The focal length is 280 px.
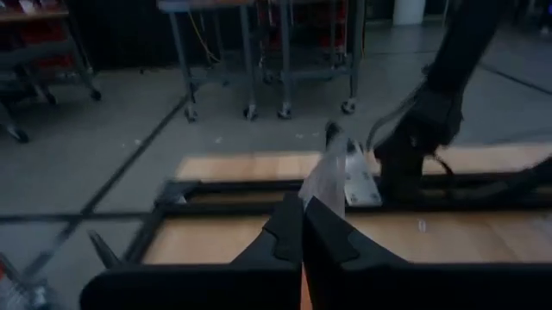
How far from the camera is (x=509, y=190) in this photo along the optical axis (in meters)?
0.388

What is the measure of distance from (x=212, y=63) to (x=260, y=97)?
92.0 cm

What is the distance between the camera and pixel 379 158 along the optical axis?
1.281 feet

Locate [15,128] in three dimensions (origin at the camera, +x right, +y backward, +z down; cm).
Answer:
(-238.3, -250.5, -26.1)

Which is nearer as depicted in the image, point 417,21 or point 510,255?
point 510,255

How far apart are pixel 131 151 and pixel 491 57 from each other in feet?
14.426

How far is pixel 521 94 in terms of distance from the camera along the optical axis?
2.604 meters

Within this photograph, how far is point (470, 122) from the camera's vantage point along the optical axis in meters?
2.200

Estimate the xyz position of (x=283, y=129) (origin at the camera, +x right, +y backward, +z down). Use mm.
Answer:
(46, -2357, -235)

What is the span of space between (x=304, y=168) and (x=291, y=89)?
2779 millimetres

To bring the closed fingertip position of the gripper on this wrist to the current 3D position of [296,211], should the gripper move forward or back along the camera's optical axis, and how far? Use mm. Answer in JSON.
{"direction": "back", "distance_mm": 22}

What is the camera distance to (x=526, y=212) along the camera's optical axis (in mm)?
389

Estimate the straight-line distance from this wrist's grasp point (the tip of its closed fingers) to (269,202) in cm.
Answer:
32.7

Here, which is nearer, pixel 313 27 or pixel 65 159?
pixel 65 159

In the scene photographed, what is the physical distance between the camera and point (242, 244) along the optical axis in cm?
38.0

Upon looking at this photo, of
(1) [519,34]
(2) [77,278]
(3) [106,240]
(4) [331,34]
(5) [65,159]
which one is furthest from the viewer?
(1) [519,34]

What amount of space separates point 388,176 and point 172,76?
425.1 centimetres

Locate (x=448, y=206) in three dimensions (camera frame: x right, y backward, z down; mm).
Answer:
(247, -400, 70)

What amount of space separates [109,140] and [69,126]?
0.715 meters

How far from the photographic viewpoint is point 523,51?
3710mm

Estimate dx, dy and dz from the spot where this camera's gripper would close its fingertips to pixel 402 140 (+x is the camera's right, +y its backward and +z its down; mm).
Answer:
(150, -248, -41)

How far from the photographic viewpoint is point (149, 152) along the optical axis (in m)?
2.209

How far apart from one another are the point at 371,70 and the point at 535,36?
2.959m

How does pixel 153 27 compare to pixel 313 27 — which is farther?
pixel 153 27

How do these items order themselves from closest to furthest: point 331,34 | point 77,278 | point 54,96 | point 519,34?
point 77,278 < point 331,34 < point 54,96 < point 519,34

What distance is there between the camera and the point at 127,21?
382.8cm

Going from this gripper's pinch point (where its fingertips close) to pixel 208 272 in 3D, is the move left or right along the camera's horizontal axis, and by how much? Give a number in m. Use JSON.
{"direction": "left", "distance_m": 0.019}
